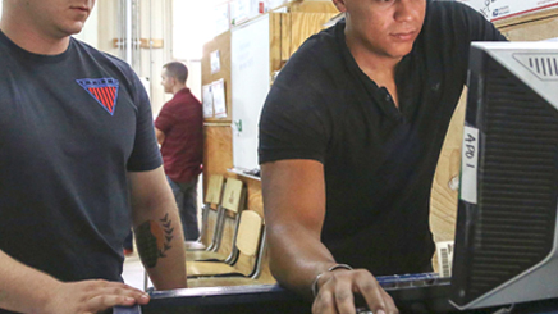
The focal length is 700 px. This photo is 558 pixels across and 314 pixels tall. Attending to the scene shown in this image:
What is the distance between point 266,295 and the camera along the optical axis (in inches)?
40.6

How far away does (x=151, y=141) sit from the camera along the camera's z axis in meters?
1.67

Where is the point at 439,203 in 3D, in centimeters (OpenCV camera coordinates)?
(62, 18, 267)

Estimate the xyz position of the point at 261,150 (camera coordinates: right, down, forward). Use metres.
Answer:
(-0.03, -0.01, 1.37)

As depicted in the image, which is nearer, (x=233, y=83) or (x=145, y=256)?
(x=145, y=256)

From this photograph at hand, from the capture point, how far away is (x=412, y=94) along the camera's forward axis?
4.66ft

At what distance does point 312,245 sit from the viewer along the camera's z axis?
1.19m

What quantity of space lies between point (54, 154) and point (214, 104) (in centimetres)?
361

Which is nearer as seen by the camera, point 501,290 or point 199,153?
point 501,290

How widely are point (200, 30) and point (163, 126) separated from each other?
2770mm

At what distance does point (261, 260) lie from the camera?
3764mm

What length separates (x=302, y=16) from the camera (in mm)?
3797

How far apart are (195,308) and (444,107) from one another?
0.73 metres

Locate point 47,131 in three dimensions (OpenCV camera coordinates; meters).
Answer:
(-0.46, -0.05, 1.40)

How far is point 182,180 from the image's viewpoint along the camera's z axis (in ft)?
17.9

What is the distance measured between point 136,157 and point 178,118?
146 inches

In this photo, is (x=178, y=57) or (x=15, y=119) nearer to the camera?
(x=15, y=119)

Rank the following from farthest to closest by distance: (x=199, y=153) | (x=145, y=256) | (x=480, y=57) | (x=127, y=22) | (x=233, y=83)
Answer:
1. (x=127, y=22)
2. (x=199, y=153)
3. (x=233, y=83)
4. (x=145, y=256)
5. (x=480, y=57)

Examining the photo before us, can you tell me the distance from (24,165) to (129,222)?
1.05 feet

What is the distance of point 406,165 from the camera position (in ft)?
4.62

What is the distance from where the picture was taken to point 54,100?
144 centimetres

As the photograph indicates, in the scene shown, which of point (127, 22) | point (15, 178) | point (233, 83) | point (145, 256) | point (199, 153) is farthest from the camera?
point (127, 22)

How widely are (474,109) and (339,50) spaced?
2.38ft
